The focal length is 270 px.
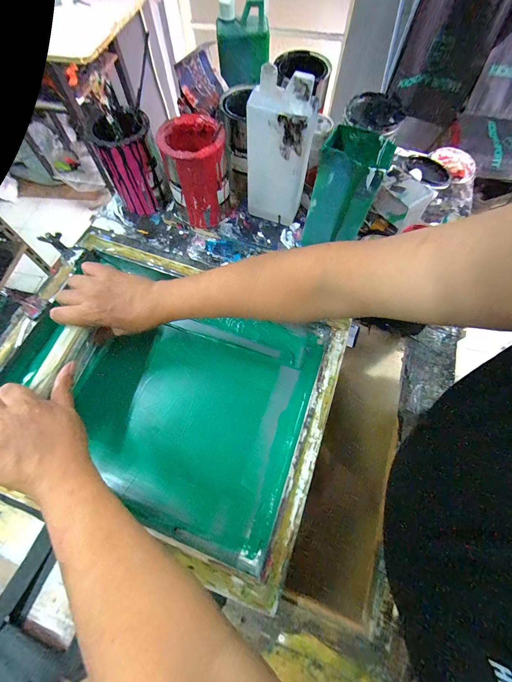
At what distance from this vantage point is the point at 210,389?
0.451 m

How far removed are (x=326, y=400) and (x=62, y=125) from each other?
6.655 ft

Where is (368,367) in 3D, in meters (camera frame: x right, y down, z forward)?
(0.265, 0.063, 0.640)

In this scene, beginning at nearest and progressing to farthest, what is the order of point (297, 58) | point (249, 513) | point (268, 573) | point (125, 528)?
point (125, 528) → point (268, 573) → point (249, 513) → point (297, 58)

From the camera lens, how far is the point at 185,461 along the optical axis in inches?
15.87

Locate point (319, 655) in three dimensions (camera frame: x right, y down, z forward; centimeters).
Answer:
(7.4, 36.8, 31.8)

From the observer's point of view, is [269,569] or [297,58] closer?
[269,569]

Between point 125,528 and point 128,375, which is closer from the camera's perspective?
point 125,528

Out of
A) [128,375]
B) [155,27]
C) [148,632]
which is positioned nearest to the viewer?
[148,632]

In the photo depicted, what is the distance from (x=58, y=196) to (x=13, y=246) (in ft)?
2.905

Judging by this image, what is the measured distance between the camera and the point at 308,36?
4.571 feet

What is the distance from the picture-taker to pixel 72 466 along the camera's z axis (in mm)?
276

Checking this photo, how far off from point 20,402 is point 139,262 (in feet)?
0.940

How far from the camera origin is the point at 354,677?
1.022ft

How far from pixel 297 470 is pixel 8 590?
37.7 cm

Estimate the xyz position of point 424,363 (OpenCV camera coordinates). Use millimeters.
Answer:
(284, 38, 457)

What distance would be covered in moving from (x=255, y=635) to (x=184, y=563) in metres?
0.126

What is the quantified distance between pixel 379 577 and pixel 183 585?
0.890ft

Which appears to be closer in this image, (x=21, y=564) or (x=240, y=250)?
(x=21, y=564)

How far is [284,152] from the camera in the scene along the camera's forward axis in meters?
0.423

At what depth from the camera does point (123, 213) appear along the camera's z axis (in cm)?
57.9

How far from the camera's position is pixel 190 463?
40.3cm

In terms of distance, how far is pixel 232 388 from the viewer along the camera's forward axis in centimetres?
45.3
